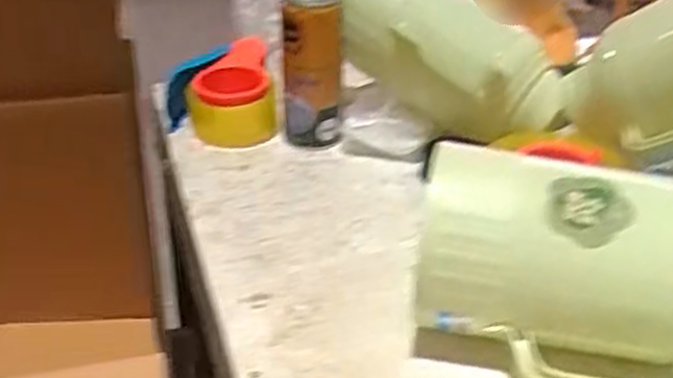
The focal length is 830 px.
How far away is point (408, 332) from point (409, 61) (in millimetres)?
331

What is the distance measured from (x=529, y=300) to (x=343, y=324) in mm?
144

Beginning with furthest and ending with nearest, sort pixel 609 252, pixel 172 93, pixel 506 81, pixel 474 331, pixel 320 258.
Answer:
1. pixel 172 93
2. pixel 506 81
3. pixel 320 258
4. pixel 474 331
5. pixel 609 252

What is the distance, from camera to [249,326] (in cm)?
62.0

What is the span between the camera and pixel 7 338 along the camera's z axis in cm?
101.5

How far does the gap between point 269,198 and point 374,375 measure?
247 mm

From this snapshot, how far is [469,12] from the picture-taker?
2.650 ft

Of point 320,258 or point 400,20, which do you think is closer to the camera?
point 320,258

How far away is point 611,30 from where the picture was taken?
0.758 meters

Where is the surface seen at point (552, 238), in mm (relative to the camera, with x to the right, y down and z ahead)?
(136, 31, 528)

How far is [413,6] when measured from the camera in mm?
781

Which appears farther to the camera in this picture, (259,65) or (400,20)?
(259,65)

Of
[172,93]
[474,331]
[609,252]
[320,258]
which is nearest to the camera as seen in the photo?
[609,252]

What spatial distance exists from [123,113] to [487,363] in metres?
0.496

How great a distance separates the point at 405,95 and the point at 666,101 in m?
0.270

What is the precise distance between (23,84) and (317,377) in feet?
1.566

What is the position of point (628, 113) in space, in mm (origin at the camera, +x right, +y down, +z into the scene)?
(261, -68, 750)

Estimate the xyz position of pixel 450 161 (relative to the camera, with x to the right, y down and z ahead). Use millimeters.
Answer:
(77, -19, 565)

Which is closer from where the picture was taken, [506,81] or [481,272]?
[481,272]

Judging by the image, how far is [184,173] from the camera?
841 millimetres

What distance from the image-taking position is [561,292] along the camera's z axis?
1.810 feet

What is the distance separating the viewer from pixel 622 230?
53.0 cm

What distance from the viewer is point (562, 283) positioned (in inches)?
21.48
